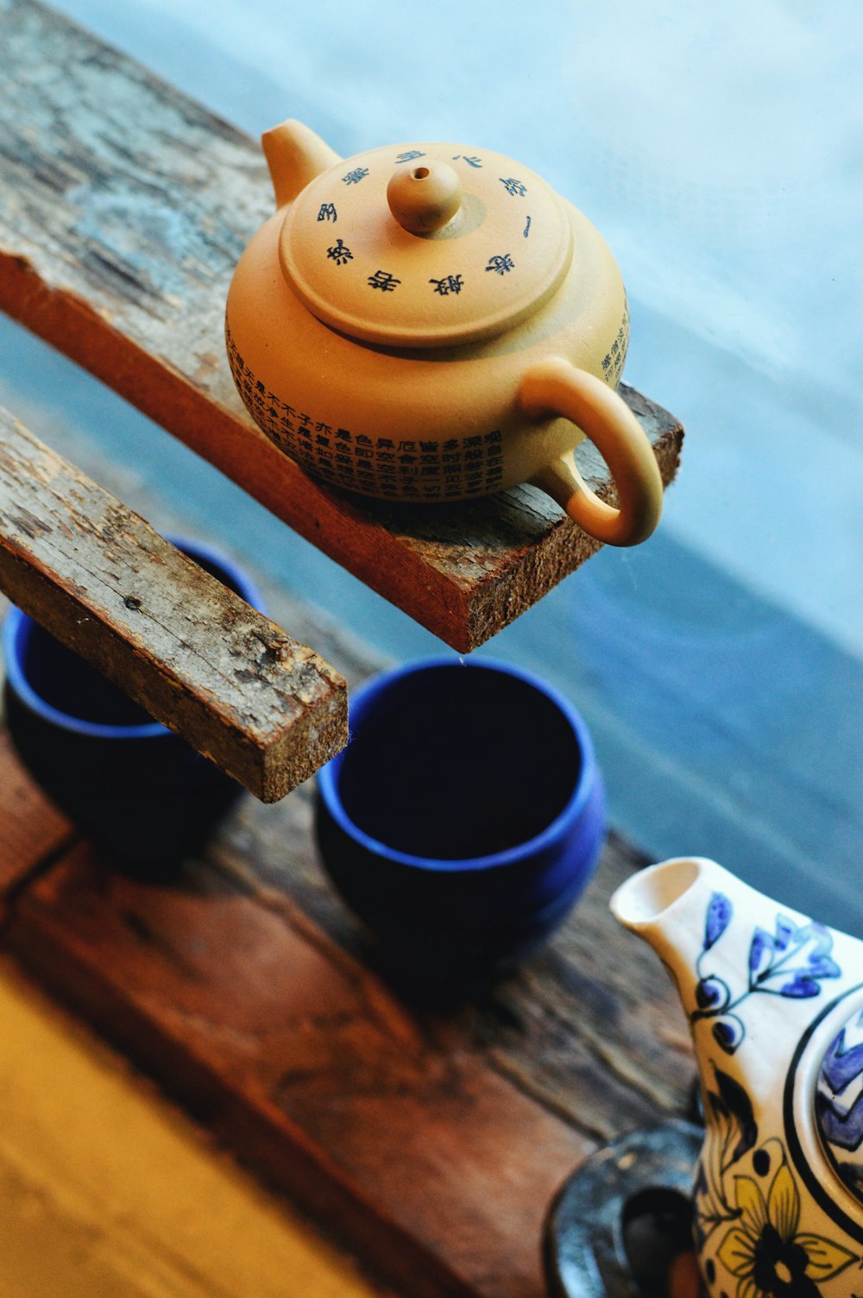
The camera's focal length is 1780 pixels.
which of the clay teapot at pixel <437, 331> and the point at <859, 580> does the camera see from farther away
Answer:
point at <859, 580>
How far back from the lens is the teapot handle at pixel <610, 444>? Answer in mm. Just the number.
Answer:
403
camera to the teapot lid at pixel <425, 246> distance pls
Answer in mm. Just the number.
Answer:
414
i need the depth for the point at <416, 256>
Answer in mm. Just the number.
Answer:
412
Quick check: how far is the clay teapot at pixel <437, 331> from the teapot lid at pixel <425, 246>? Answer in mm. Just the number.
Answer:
21
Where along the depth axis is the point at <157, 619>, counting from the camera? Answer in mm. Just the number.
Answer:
435
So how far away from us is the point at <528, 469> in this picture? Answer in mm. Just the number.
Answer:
431
